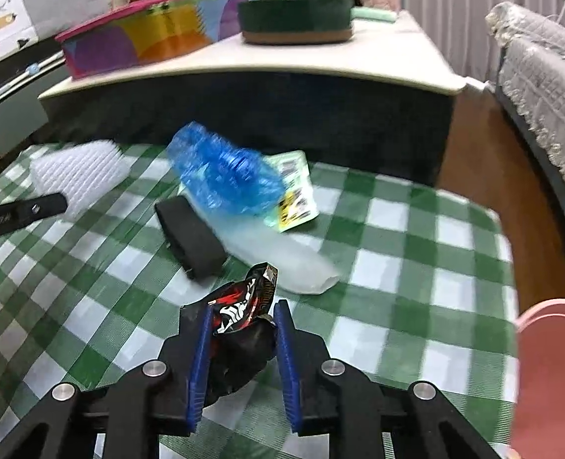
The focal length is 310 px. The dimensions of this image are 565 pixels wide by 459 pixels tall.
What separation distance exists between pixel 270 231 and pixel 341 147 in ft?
0.364

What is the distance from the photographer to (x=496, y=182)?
77.2 cm

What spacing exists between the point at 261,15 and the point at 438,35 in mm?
1796

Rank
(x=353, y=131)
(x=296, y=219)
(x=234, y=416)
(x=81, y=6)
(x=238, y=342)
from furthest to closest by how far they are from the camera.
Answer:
(x=81, y=6)
(x=353, y=131)
(x=296, y=219)
(x=234, y=416)
(x=238, y=342)

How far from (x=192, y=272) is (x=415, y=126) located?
212mm

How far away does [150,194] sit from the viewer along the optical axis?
11.01 inches

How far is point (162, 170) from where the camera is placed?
30.5cm

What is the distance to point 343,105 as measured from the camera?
24.2cm

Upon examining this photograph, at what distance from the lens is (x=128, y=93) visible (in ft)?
0.998

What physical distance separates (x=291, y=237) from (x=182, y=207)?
3.25 inches

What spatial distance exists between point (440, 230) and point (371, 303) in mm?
94

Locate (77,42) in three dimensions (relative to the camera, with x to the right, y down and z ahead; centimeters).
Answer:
(-28.3, -27.8, 30.3)

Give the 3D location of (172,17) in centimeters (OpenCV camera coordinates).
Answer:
(-11.8, -25.0, 27.4)

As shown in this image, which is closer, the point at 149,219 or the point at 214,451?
the point at 214,451

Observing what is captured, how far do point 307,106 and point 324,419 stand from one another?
24.6cm

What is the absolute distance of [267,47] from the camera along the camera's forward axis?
0.966 feet

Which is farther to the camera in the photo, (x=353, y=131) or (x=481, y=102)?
(x=481, y=102)

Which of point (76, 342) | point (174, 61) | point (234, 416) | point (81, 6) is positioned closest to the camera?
point (234, 416)

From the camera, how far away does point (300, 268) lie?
0.657 ft

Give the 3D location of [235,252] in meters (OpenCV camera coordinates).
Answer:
(-0.034, 0.016, 0.218)

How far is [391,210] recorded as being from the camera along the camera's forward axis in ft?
0.795

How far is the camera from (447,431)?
2.07 inches

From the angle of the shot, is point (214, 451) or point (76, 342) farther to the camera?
point (76, 342)
